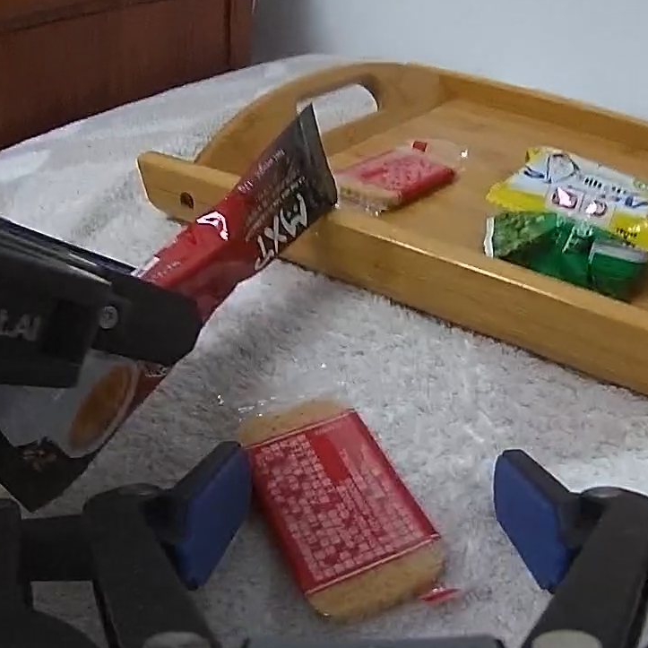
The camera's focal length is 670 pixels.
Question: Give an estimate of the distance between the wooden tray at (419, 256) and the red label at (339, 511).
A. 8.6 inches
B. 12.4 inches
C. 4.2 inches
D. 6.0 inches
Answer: C. 4.2 inches

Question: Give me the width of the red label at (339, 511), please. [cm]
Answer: 2.9 centimeters

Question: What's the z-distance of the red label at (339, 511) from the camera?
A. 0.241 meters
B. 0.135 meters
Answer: B. 0.135 meters

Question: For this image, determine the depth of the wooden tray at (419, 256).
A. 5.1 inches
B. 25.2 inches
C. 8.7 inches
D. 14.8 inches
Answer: C. 8.7 inches

